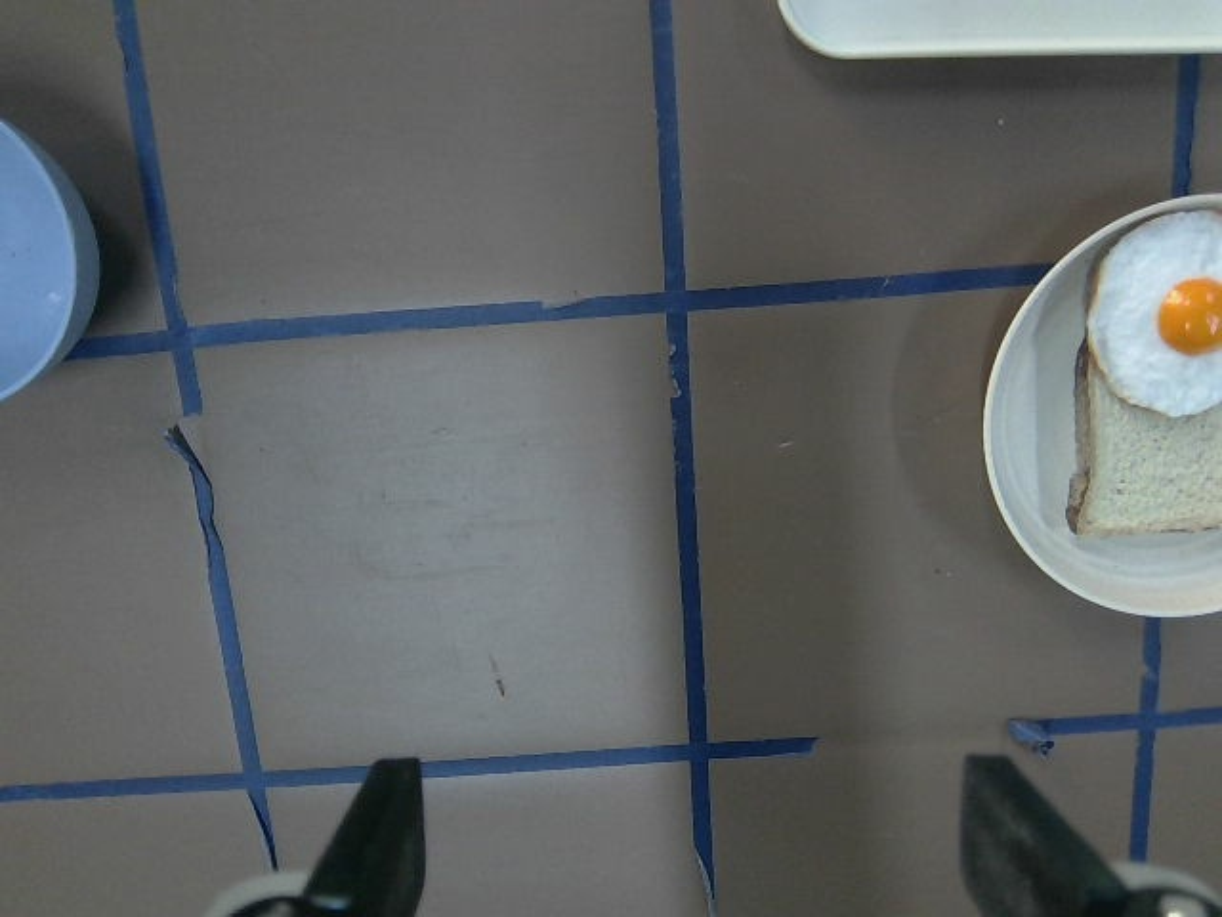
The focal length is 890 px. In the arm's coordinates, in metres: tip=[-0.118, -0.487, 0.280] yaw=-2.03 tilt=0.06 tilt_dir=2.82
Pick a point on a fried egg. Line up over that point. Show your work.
Fried egg: pixel (1156, 306)
Spot straight below the gripper: (640, 480)
Offset right in the image ≈ 0.232 m
Offset up in the image ≈ 0.082 m
Image right, in the arm's axes = (cos(yaw), sin(yaw)) = (cos(-2.03), sin(-2.03)) = (-0.443, -0.896)
Image up, in the arm's axes = (-sin(yaw), cos(yaw)) = (0.896, -0.443)
Move = offset right × image right + offset up × image up = 0.232 × (-0.443, -0.896) + 0.082 × (0.896, -0.443) = (-0.029, -0.244) m
Goal = tip + move = (-0.118, -0.487) + (-0.029, -0.244) = (-0.147, -0.731) m
Distance to move = √((-0.029)² + (-0.244)²) = 0.246 m
Lined up before moving (within 0.02 m)? 0.246 ≥ 0.02, so no
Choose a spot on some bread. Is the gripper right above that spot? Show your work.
Bread: pixel (1148, 476)
Spot straight below the gripper: (640, 480)
Offset right in the image ≈ 0.242 m
Offset up in the image ≈ 0.002 m
Image right, in the arm's axes = (cos(yaw), sin(yaw)) = (cos(-2.03), sin(-2.03)) = (-0.443, -0.896)
Image up, in the arm's axes = (-sin(yaw), cos(yaw)) = (0.896, -0.443)
Move = offset right × image right + offset up × image up = 0.242 × (-0.443, -0.896) + 0.002 × (0.896, -0.443) = (-0.105, -0.218) m
Goal = tip + move = (-0.118, -0.487) + (-0.105, -0.218) = (-0.223, -0.705) m
Distance to move = √((-0.105)² + (-0.218)²) = 0.242 m
Lined up (within 0.02 m)? 0.242 ≥ 0.02, so no
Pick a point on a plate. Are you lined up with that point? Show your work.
Plate: pixel (1138, 574)
Spot straight below the gripper: (640, 480)
Offset right in the image ≈ 0.250 m
Offset up in the image ≈ -0.052 m
Image right, in the arm's axes = (cos(yaw), sin(yaw)) = (cos(-2.03), sin(-2.03)) = (-0.443, -0.896)
Image up, in the arm's axes = (-sin(yaw), cos(yaw)) = (0.896, -0.443)
Move = offset right × image right + offset up × image up = 0.250 × (-0.443, -0.896) + (-0.052) × (0.896, -0.443) = (-0.157, -0.201) m
Goal = tip + move = (-0.118, -0.487) + (-0.157, -0.201) = (-0.275, -0.688) m
Distance to move = √((-0.157)² + (-0.201)²) = 0.255 m
Lined up (within 0.02 m)? 0.255 ≥ 0.02, so no
